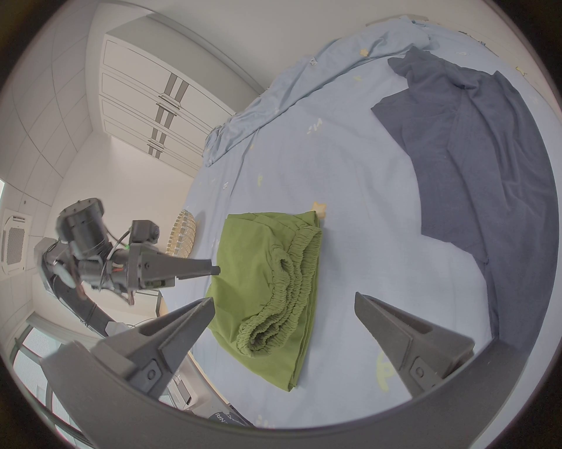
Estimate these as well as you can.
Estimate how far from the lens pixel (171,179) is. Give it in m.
2.251
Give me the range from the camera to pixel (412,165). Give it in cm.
16.2
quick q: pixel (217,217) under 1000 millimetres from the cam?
yes
